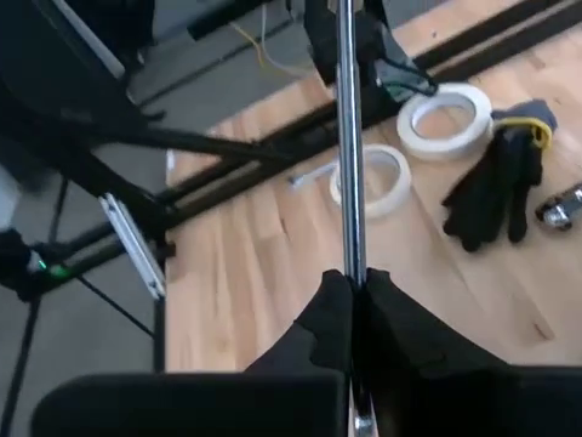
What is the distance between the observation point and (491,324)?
1.028 feet

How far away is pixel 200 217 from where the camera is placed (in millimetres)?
522

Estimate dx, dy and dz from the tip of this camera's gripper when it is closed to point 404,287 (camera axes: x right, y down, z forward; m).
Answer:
(0.088, 0.046, 0.253)

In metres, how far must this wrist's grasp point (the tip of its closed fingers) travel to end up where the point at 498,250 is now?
0.284

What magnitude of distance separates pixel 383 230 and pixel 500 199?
11.3 centimetres

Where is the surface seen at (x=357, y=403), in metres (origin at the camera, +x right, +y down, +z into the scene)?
(0.015, 0.043, 0.090)

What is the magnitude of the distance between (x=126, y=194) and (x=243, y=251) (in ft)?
0.569

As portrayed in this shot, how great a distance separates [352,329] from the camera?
77mm

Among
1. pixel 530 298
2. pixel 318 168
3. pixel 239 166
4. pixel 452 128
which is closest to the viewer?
pixel 530 298

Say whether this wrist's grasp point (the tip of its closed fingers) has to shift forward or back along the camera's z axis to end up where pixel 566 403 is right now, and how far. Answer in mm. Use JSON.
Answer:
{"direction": "back", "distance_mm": 75}

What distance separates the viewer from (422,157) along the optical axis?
1.360 ft

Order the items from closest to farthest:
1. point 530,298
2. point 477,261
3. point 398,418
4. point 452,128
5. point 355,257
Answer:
point 398,418 < point 355,257 < point 530,298 < point 477,261 < point 452,128

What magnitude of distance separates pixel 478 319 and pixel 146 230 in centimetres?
41.6

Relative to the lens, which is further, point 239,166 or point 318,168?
point 239,166

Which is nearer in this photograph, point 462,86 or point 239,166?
point 462,86

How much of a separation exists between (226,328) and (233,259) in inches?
3.17

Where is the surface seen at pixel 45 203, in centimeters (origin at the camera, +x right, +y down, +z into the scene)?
(-134.1, -8.2, 224.1)

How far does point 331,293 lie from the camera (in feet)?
0.284

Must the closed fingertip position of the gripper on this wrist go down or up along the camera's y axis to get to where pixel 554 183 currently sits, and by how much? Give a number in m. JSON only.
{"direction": "up", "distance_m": 0.050}

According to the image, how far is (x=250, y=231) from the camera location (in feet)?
1.558

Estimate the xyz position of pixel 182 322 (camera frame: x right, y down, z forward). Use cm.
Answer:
(-12.2, 11.8, 45.5)

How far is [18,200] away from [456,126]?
2.636 meters

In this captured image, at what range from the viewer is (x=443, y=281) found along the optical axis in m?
0.347

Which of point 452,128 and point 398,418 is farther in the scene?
point 452,128

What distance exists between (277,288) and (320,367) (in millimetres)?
368

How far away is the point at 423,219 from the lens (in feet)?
1.257

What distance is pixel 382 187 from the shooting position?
0.422m
